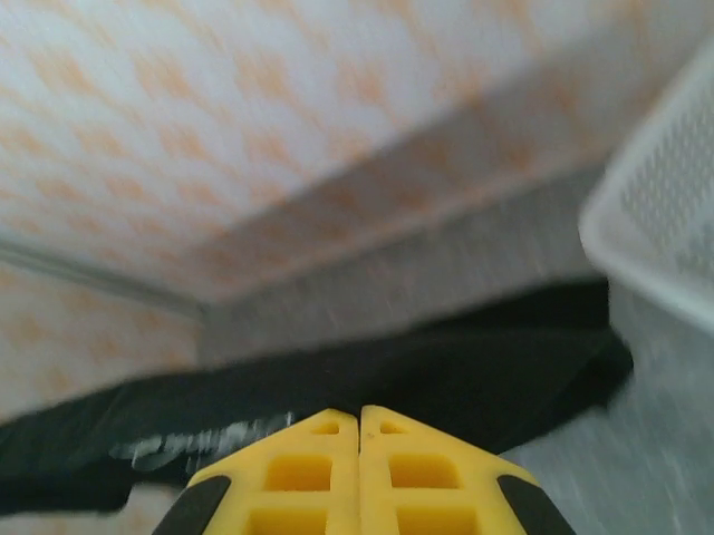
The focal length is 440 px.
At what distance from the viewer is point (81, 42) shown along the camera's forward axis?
37.8cm

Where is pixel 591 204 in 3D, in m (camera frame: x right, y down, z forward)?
(0.183, -0.047, 0.345)

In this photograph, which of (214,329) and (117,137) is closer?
(117,137)

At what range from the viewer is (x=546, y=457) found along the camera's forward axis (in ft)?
1.30

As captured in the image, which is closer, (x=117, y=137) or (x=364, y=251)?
(x=117, y=137)

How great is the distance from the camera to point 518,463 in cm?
40.9

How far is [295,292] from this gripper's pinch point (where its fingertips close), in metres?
0.64

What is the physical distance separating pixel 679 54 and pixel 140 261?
2.610ft

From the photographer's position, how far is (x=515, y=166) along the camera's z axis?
0.51m

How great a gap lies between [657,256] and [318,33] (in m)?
0.35

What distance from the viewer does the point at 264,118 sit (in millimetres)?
455

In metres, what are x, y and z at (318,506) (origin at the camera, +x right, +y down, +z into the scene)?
(-0.006, 0.032, 0.058)

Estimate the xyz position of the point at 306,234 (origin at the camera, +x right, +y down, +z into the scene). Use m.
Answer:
(-0.084, -0.044, 0.664)

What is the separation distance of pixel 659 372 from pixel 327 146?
1.269 ft

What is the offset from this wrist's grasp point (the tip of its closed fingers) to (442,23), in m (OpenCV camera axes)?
(0.066, -0.232, 0.262)

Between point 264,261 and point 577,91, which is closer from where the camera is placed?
point 577,91

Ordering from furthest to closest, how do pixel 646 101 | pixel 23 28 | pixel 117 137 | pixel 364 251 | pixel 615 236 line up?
pixel 364 251 → pixel 117 137 → pixel 646 101 → pixel 23 28 → pixel 615 236

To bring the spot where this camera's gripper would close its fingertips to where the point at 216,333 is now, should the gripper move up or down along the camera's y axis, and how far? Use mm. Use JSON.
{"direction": "down", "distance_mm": 100}

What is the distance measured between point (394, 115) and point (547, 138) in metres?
0.17

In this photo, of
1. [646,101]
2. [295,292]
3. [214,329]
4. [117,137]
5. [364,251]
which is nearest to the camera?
[646,101]

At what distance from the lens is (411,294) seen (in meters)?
0.56

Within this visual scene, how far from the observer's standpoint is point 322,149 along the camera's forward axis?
49.6 cm

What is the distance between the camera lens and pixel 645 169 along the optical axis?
34.0 cm

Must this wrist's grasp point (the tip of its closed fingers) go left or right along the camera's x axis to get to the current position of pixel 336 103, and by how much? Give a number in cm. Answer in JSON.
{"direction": "left", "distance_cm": 2.6}

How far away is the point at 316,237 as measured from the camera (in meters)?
0.67

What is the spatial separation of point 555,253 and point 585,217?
119 millimetres

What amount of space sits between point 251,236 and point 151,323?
34.8cm
